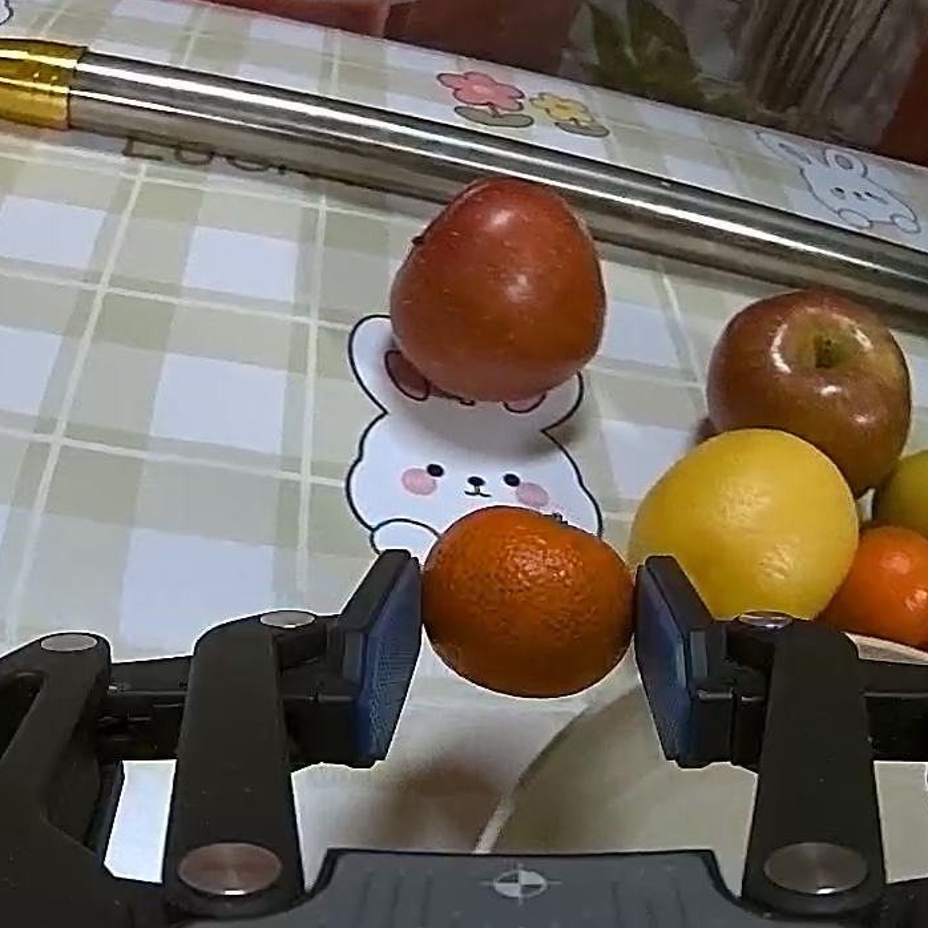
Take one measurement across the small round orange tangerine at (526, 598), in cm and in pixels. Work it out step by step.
Physical span ≈ 2.9 cm
Opposite edges: (520, 699), (533, 509)
Span in pixels = √((533 - 520)² + (699 - 509)²) = 190 px
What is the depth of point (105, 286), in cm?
26.8
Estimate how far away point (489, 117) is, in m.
0.424
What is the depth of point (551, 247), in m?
0.259
